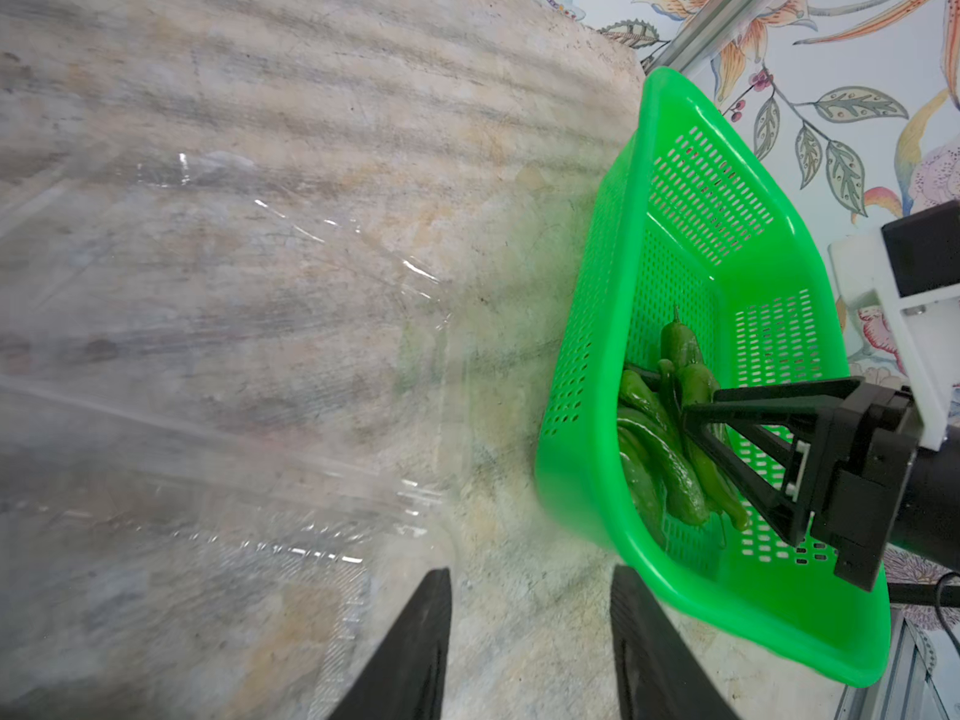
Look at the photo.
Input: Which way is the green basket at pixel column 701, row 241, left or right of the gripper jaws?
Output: For the green basket, it's right.
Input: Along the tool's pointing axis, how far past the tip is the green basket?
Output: Estimated 15.1 inches.
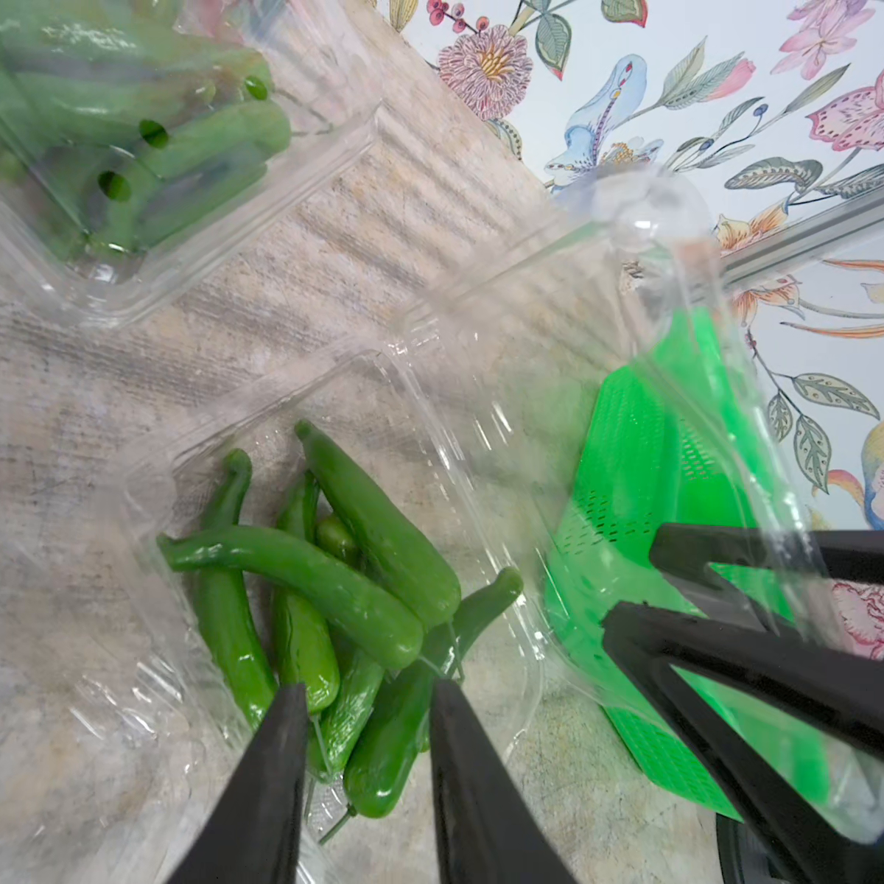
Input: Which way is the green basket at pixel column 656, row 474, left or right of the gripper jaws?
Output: For the green basket, it's right.
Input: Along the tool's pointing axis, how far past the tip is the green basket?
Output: Estimated 8.0 inches.
